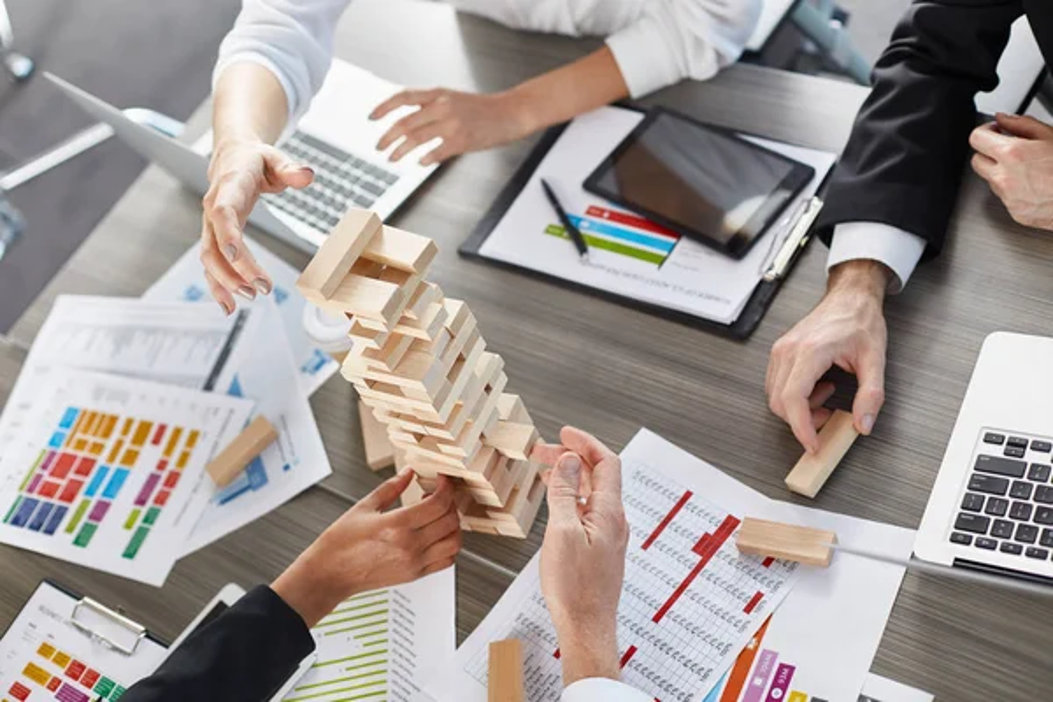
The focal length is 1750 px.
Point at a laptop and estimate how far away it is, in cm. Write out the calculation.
Pixel: (311, 146)
Opposite edges: (48, 79), (434, 167)
Apparent size = sqrt((434 - 48)**2 + (167 - 79)**2) = 396 px
Real size ~ 43.0 cm
Depth = focal length * real size / apparent size = 1750 * 43.0 / 396 = 190.0 cm
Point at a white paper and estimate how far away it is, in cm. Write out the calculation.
Pixel: (662, 251)
Opposite edges: (511, 206), (771, 258)
Apparent size = sqrt((771 - 511)**2 + (258 - 206)**2) = 265 px
Real size ~ 26.4 cm
Depth = focal length * real size / apparent size = 1750 * 26.4 / 265 = 174.3 cm
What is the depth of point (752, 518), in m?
1.547
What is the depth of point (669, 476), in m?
1.605
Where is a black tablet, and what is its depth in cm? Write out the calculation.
Pixel: (699, 181)
Opposite edges: (604, 160), (792, 199)
Apparent size = sqrt((792 - 604)**2 + (199 - 160)**2) = 192 px
Real size ~ 19.3 cm
Depth = focal length * real size / apparent size = 1750 * 19.3 / 192 = 175.9 cm
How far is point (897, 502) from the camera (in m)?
1.531
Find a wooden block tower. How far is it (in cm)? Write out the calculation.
Pixel: (427, 374)
Opposite edges: (339, 223), (525, 536)
Apparent size = sqrt((525 - 339)**2 + (536 - 223)**2) = 364 px
Real size ~ 30.5 cm
Depth = focal length * real size / apparent size = 1750 * 30.5 / 364 = 146.6 cm
